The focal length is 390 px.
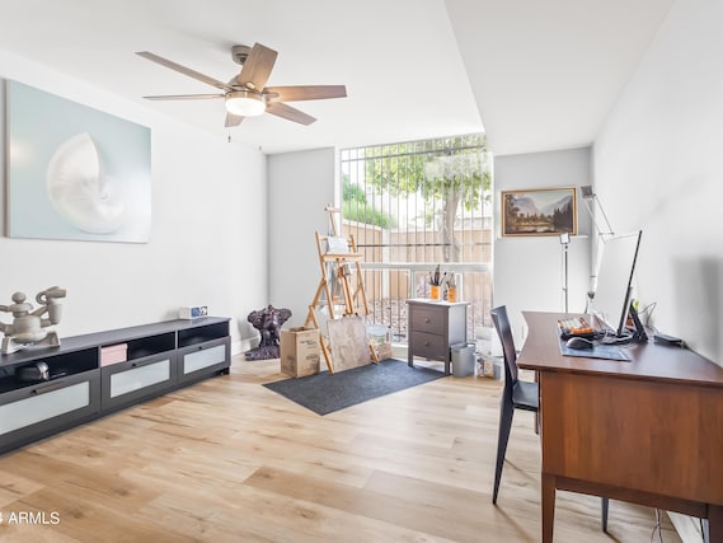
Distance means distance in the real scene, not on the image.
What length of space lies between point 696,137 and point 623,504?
5.66 feet

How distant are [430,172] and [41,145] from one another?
11.9 ft

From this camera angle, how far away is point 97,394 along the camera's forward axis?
2.91 m

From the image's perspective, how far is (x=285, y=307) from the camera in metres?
5.28

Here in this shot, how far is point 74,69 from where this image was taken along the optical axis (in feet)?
9.94

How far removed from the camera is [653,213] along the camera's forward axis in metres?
1.97

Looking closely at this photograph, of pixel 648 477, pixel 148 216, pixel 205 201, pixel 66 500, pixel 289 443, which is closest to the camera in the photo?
pixel 648 477

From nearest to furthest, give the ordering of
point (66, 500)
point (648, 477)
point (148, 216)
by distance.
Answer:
point (648, 477) < point (66, 500) < point (148, 216)

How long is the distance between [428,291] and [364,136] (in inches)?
76.9

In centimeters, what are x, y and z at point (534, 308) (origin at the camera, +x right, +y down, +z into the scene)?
(182, 39, 407)

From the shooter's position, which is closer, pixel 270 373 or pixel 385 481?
pixel 385 481

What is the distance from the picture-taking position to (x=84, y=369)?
288 centimetres

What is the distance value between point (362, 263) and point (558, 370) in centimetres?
393

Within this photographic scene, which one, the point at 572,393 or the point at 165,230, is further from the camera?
the point at 165,230

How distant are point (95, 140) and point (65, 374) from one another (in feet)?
6.13

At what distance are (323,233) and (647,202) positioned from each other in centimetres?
364

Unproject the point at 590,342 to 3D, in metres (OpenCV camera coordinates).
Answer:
(0.96, 0.30, 1.62)

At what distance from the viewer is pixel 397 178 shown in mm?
4929

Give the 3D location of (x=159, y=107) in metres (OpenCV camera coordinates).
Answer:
(-1.89, -1.54, 3.77)

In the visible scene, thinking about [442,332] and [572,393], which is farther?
[442,332]

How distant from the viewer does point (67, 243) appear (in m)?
3.17

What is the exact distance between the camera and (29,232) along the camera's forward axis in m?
2.91

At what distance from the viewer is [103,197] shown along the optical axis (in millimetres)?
3377
